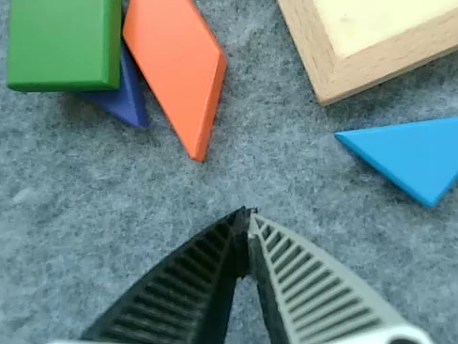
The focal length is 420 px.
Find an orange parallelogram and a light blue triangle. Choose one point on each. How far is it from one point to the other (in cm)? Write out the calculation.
Orange parallelogram: pixel (173, 46), depth: about 12.9 cm
Light blue triangle: pixel (426, 154), depth: about 11.2 cm
Difference in the image plane: about 7.8 cm
Depth difference = 12.9 - 11.2 = 1.7 cm
Straight-line distance = sqrt(difference in the image plane^2 + depth difference^2) = sqrt(7.8^2 + 1.7^2) = 8.0 cm
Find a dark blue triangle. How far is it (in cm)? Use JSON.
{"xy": [126, 101], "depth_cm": 13.2}
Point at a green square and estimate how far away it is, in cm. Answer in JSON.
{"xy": [66, 32], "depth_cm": 12.7}
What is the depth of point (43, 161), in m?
0.145
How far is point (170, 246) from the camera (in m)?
0.135
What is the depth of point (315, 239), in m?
0.125
